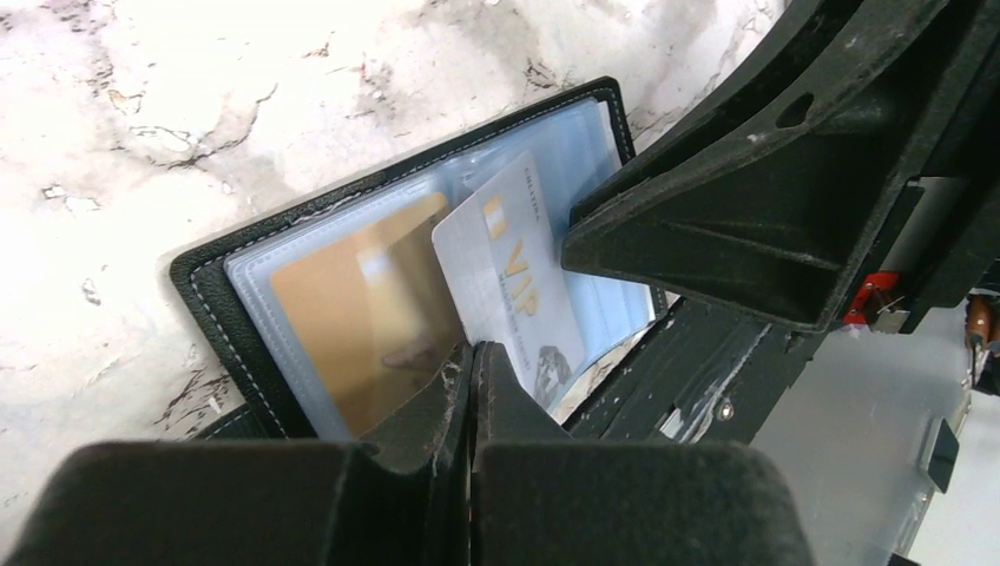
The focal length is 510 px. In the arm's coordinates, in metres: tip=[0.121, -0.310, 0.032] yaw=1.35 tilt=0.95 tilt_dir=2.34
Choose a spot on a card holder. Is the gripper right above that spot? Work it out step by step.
Card holder: pixel (464, 156)
Where the gripper would land: (441, 340)
Offset right in the image ≈ 0.006 m
Offset up in the image ≈ 0.058 m
Image right, in the arm's axes = (cos(yaw), sin(yaw)) = (cos(1.35), sin(1.35)) = (0.219, 0.976)
Image up, in the arm's axes = (-sin(yaw), cos(yaw)) = (-0.976, 0.219)
Move = offset right · image right + offset up · image up = 0.006 · (0.219, 0.976) + 0.058 · (-0.976, 0.219) = (-0.055, 0.019) m
Goal = tip + move = (0.121, -0.310) + (-0.055, 0.019) = (0.066, -0.291) m
Distance to move = √((-0.055)² + 0.019²) = 0.058 m
Lined up (within 0.02 m)? 0.058 ≥ 0.02, so no
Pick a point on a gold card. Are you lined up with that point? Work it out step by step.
Gold card: pixel (362, 295)
Where the gripper would land: (441, 340)
Offset right in the image ≈ -0.028 m
Offset up in the image ≈ 0.017 m
Image right, in the arm's axes = (cos(yaw), sin(yaw)) = (cos(1.35), sin(1.35)) = (0.219, 0.976)
Image up, in the arm's axes = (-sin(yaw), cos(yaw)) = (-0.976, 0.219)
Move = offset right · image right + offset up · image up = -0.028 · (0.219, 0.976) + 0.017 · (-0.976, 0.219) = (-0.023, -0.024) m
Goal = tip + move = (0.121, -0.310) + (-0.023, -0.024) = (0.098, -0.334) m
Distance to move = √((-0.023)² + (-0.024)²) = 0.033 m
Lined up (within 0.02 m)? 0.033 ≥ 0.02, so no
